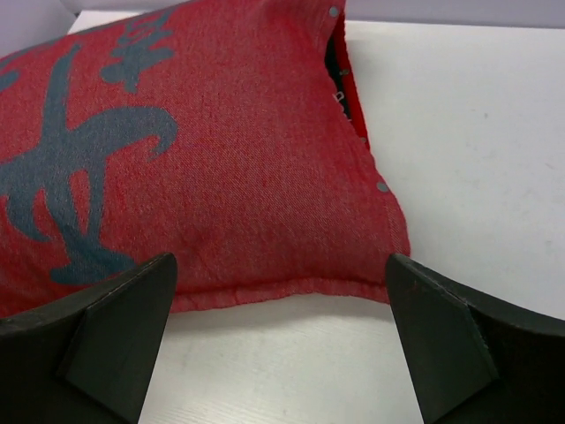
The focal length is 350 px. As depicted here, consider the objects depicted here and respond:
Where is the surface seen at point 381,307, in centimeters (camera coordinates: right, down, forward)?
(12.0, 11.5, 41.0)

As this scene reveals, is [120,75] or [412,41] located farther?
[412,41]

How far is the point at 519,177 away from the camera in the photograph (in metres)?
0.44

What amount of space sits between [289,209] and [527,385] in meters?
0.24

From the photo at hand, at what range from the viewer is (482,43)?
535mm

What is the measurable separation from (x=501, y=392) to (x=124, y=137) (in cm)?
32.5

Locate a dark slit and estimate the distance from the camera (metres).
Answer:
[335,66], 0.553 metres

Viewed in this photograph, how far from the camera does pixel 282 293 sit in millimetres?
362

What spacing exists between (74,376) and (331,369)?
0.36 metres

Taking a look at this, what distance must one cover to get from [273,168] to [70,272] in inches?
8.97

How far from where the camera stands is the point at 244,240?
313mm

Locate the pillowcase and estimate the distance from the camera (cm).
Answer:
[221,159], 30.4 cm

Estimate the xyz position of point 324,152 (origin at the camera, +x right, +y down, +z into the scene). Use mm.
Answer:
(40, -53, 319)

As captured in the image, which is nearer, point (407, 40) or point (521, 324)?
point (521, 324)

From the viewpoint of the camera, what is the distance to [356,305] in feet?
1.36

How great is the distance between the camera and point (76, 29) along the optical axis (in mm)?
759

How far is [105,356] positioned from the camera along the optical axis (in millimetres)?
90

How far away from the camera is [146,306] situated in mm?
116

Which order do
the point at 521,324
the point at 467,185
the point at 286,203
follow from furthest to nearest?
the point at 467,185, the point at 286,203, the point at 521,324
